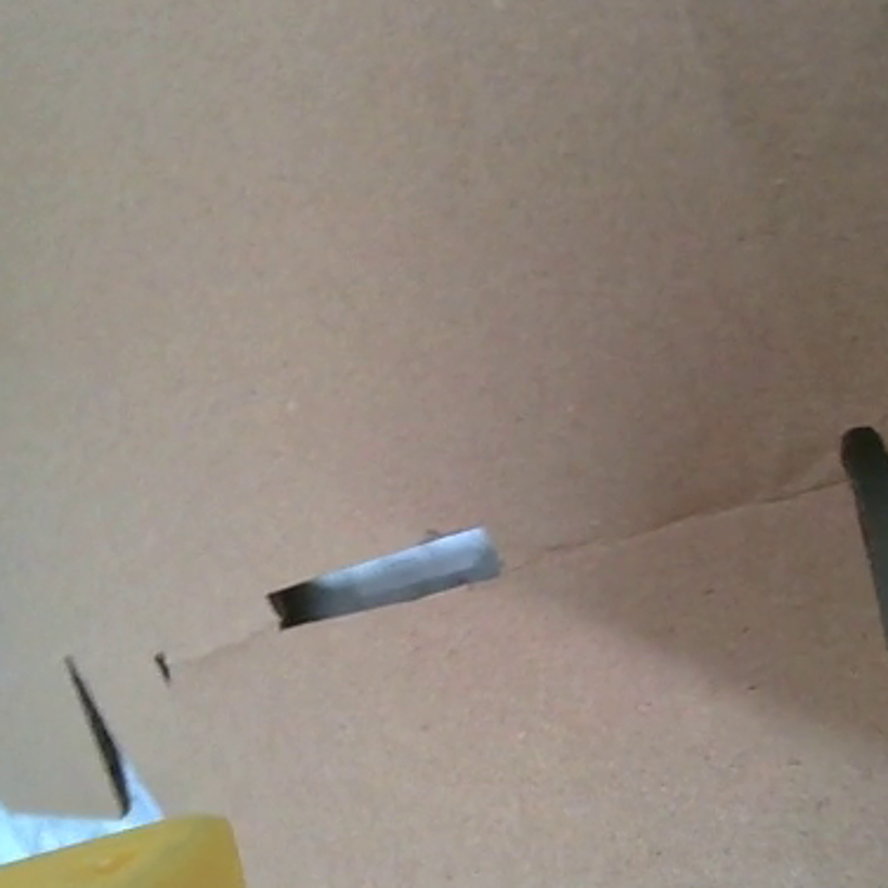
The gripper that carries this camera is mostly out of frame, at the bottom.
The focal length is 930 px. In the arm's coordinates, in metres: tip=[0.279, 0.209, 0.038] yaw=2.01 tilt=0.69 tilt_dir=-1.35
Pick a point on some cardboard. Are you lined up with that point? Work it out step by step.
Cardboard: at (268, 260)
Going straight down, the gripper lands at: (725, 758)
Gap right in the picture ≈ -0.080 m
Gap up in the picture ≈ 0.056 m
Picture right, in the arm's axes = (cos(yaw), sin(yaw)) = (cos(2.01), sin(2.01)) = (-0.425, 0.905)
Picture up, in the arm's axes = (-sin(yaw), cos(yaw)) = (-0.905, -0.425)
Move = gap right × picture right + gap up × picture up = -0.080 × (-0.425, 0.905) + 0.056 × (-0.905, -0.425) = (-0.017, -0.096) m
Goal = tip + move = (0.279, 0.209) + (-0.017, -0.096) = (0.262, 0.113) m
Length of the move = √((-0.017)² + (-0.096)²) = 0.097 m
Lined up (within 0.02 m)? 0.097 ≥ 0.02, so no
